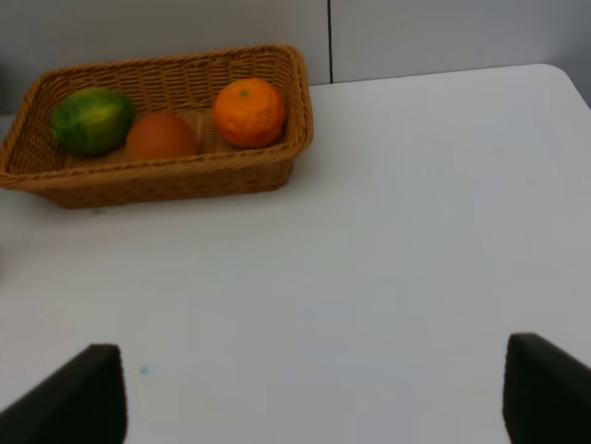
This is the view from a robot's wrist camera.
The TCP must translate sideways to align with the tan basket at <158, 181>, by 5 inches left.
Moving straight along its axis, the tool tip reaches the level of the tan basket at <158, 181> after 16 inches.
